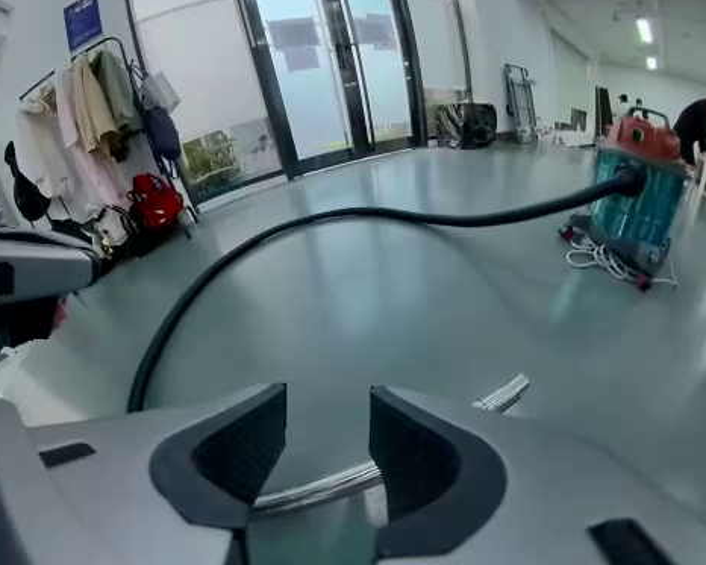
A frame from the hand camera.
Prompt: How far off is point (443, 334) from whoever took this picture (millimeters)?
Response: Somewhere near 468 millimeters.

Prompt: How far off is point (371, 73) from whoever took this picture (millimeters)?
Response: Somewhere near 1891 millimeters.

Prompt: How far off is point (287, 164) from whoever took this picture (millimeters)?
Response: Somewhere near 2003 millimeters.

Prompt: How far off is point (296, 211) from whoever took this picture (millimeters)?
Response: Somewhere near 1248 millimeters.

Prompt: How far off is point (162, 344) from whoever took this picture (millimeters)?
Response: Somewhere near 518 millimeters.

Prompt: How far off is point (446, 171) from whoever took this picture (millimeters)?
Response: Somewhere near 1506 millimeters.

